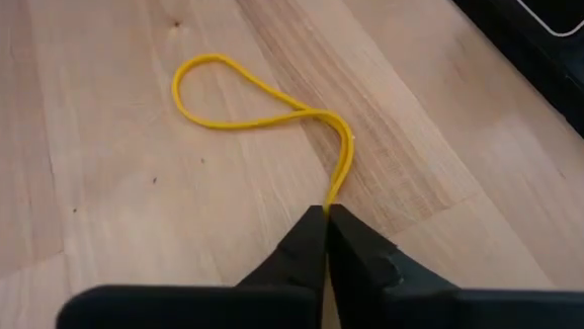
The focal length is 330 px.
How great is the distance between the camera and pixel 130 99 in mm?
120

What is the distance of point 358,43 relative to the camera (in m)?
0.128

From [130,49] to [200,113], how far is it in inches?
1.70

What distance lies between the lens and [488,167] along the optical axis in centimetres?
10.8

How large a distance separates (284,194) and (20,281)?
0.275 feet

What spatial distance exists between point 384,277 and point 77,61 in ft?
0.444

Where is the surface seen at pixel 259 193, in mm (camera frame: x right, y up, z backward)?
(-11, -10, -107)

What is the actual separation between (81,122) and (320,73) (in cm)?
8.9

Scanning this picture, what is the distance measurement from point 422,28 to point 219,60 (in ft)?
0.267

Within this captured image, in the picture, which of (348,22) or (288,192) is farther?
(348,22)

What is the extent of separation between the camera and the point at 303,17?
0.133m

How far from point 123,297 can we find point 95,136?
98 millimetres

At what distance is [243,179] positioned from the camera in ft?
0.356

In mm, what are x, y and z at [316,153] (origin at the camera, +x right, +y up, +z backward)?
(8, 4, -111)

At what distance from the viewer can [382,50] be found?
0.126 meters

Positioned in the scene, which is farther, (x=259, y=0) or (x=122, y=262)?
(x=259, y=0)

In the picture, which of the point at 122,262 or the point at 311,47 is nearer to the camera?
the point at 122,262

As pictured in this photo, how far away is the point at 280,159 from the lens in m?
0.111

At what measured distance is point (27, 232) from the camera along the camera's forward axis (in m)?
0.103

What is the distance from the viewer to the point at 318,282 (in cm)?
6.1

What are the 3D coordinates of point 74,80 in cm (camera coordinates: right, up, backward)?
(-8.3, 3.2, -12.4)
